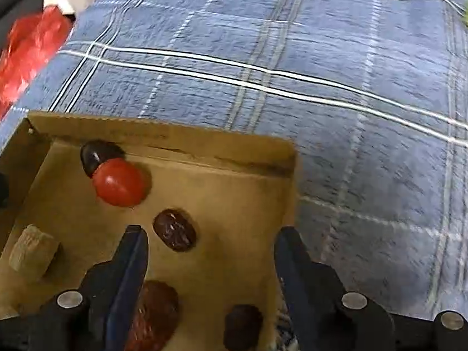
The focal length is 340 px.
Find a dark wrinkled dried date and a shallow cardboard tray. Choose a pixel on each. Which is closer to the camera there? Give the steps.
Dark wrinkled dried date: at (172, 224), depth ≈ 19.0 cm
Shallow cardboard tray: at (234, 181), depth ≈ 21.1 cm
Compare the depths: 19.0 < 21.1
Closer: dark wrinkled dried date
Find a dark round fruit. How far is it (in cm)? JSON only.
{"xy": [97, 151], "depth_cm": 22.1}
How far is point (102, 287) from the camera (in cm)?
8.1
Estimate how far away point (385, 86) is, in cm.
22.1
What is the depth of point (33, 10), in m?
0.847
